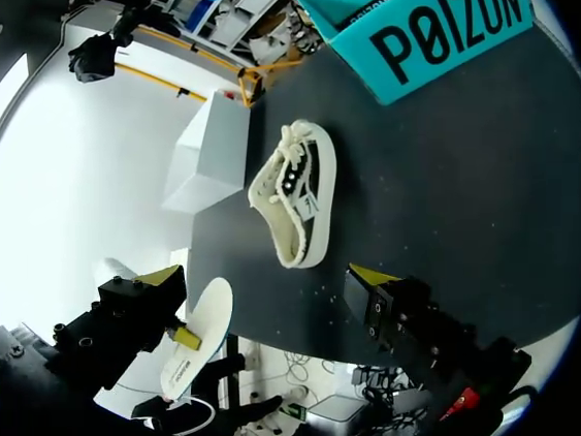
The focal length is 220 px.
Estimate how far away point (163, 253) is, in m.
1.480
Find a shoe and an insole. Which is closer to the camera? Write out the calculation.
Shoe: pixel (296, 199), depth ~ 31.5 cm
Insole: pixel (185, 348), depth ~ 26.3 cm
Compare the depths: 26.3 < 31.5
Closer: insole
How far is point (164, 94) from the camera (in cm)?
181.4
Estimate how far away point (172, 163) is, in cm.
84.6
